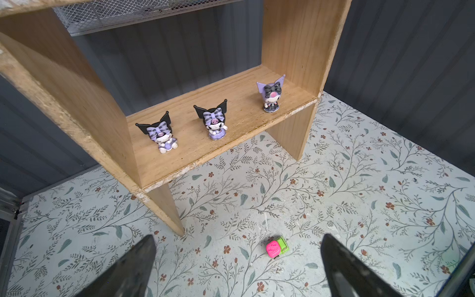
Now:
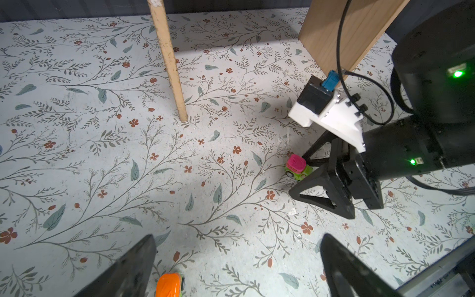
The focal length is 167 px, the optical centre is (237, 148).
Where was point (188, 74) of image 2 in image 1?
[180, 189]
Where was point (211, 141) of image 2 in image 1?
[206, 247]
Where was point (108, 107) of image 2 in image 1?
[124, 241]
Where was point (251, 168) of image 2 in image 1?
[241, 264]
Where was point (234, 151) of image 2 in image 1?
[225, 252]
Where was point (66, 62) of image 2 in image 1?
[91, 210]
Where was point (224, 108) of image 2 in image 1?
[212, 212]
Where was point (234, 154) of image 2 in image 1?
[225, 254]
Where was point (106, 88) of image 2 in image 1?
[121, 224]
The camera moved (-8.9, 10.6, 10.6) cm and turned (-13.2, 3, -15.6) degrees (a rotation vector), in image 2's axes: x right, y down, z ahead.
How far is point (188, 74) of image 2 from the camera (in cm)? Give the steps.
Match in image 1: (180, 189)
Lens distortion: small, but non-square pixels can throw off triangulation
Depth by eye ≈ 38.1 cm
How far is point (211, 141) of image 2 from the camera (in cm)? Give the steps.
Match in image 1: (206, 247)
Lens distortion: small, but non-square pixels can throw off triangulation
Depth by eye ≈ 31.5 cm
